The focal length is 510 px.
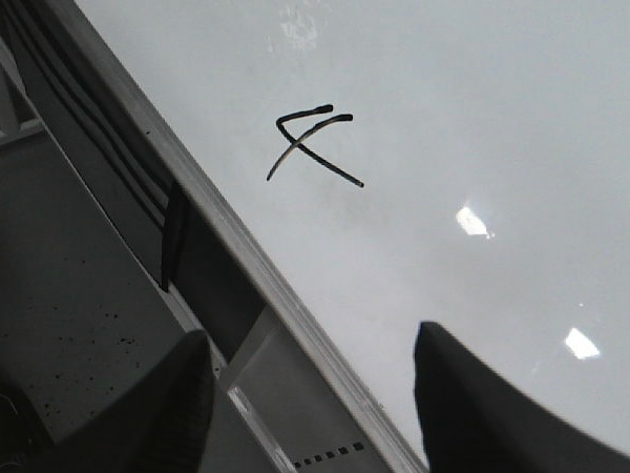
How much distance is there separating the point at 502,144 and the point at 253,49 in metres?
0.17

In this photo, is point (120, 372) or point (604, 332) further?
point (120, 372)

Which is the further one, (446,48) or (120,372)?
(120,372)

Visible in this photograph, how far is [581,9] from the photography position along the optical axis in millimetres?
258

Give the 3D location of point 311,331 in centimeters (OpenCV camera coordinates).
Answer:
(-0.2, 6.2, 33.4)

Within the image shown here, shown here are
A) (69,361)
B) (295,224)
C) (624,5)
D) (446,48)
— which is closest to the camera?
(624,5)

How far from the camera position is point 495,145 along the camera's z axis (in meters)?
0.28

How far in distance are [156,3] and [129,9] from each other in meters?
0.02

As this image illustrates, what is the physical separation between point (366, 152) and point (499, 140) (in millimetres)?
76

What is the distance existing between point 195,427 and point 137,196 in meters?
0.52

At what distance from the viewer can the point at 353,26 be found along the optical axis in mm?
308

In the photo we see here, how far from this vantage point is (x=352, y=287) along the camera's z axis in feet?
1.06

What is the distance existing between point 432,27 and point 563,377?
20.4cm

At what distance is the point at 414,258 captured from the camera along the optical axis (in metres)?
0.30

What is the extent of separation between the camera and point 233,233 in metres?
0.35

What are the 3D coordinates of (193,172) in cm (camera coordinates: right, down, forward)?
(-8.5, -4.5, 36.0)

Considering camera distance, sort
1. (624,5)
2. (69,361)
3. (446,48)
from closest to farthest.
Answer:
(624,5) < (446,48) < (69,361)

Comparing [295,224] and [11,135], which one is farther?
[11,135]

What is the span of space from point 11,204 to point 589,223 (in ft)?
4.00

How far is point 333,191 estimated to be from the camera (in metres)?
0.32

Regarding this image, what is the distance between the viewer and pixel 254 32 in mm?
334

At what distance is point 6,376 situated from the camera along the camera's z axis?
100.5 centimetres

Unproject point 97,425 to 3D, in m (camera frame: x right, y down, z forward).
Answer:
(-0.032, 0.028, 0.077)
